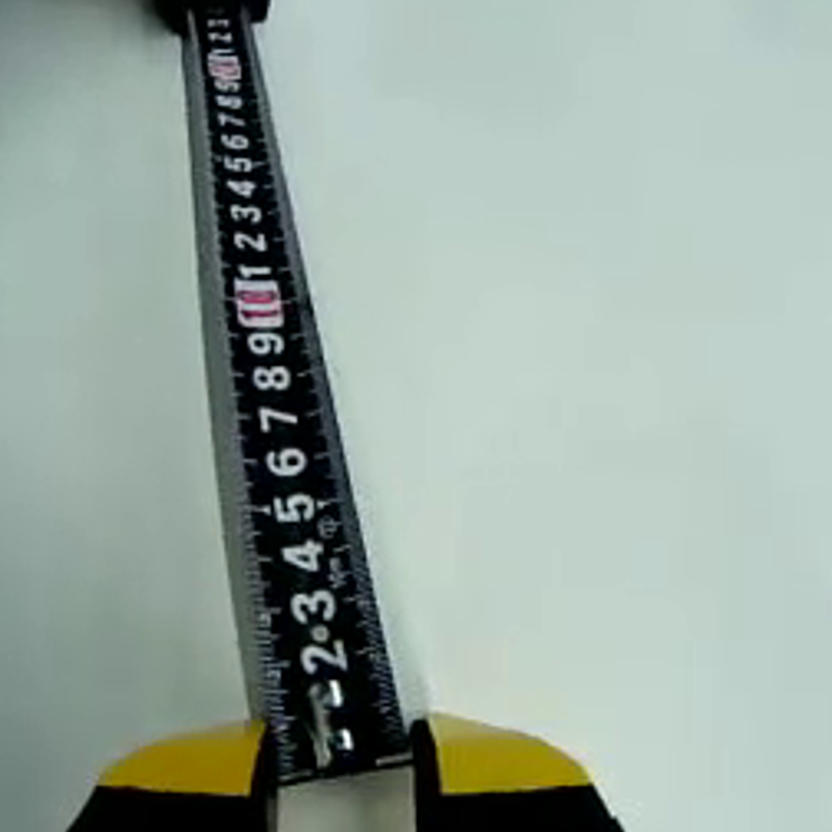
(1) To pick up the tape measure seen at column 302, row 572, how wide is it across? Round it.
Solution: 3 cm
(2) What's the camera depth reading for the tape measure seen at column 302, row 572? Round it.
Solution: 13 cm
